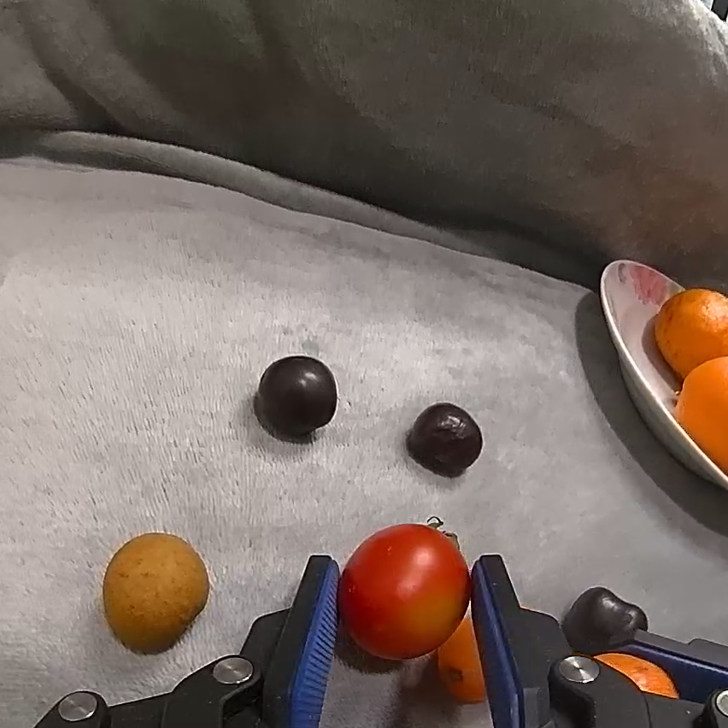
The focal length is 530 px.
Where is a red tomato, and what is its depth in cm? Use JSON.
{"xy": [406, 590], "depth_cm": 10.9}
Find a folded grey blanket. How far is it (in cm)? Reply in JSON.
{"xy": [331, 39], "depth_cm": 16.7}
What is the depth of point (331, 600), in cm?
11.1
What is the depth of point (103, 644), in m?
0.101
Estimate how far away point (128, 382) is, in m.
0.142
